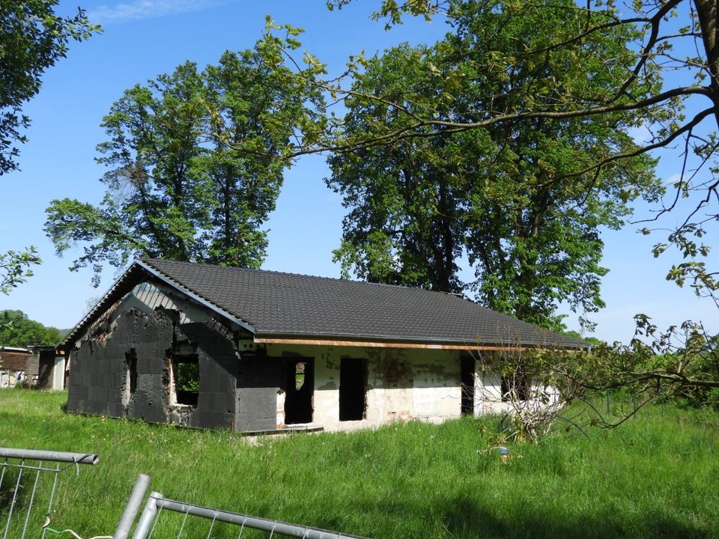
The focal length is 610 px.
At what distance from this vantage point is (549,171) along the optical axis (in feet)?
22.1

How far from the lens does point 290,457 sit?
11516 millimetres

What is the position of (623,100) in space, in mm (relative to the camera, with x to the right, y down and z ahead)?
(7650, -4894, 17750)

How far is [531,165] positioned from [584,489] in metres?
21.9

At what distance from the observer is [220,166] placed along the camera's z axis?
32.9 m

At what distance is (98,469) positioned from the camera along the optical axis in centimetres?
807

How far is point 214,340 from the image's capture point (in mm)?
15188

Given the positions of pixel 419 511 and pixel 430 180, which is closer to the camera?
pixel 419 511

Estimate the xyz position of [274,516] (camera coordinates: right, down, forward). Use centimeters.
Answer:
(-99, 289, 717)

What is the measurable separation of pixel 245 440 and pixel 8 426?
18.7 ft

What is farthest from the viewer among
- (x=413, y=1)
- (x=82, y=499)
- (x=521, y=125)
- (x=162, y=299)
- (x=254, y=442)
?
(x=521, y=125)

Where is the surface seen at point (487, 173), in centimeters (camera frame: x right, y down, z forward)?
(155, -117, 742)

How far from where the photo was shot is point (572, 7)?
5.14 m

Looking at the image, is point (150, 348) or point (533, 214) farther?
point (533, 214)

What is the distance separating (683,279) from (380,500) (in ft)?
16.8

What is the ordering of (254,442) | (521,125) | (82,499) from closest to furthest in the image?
(82,499) → (254,442) → (521,125)

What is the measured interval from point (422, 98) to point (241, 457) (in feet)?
23.6

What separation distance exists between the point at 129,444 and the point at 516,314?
21907 mm

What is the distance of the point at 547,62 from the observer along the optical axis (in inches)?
246

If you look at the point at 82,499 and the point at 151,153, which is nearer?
the point at 82,499

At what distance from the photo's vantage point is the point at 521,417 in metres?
12.8

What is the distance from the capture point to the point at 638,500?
9133 millimetres

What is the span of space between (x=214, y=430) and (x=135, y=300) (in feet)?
18.7
